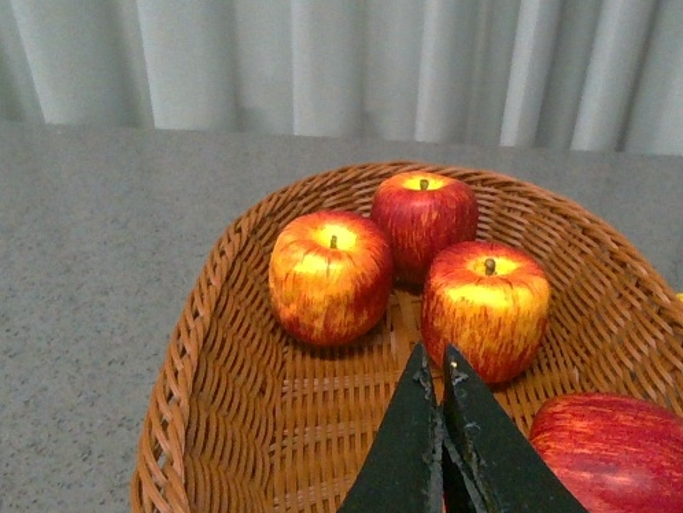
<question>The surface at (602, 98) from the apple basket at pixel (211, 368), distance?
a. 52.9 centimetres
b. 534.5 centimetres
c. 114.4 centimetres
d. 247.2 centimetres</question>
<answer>a</answer>
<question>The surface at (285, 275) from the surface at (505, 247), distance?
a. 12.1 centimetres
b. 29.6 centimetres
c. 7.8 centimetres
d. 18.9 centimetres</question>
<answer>a</answer>
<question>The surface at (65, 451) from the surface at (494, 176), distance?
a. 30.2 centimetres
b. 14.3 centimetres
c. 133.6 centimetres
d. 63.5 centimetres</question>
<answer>a</answer>
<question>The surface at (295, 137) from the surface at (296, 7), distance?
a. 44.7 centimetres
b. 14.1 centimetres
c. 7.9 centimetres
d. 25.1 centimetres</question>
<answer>b</answer>
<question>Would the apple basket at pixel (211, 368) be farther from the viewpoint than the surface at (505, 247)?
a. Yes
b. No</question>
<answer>b</answer>
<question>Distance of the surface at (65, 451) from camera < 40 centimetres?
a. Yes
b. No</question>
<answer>a</answer>
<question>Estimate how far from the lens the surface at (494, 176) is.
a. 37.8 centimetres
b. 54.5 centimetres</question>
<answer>a</answer>
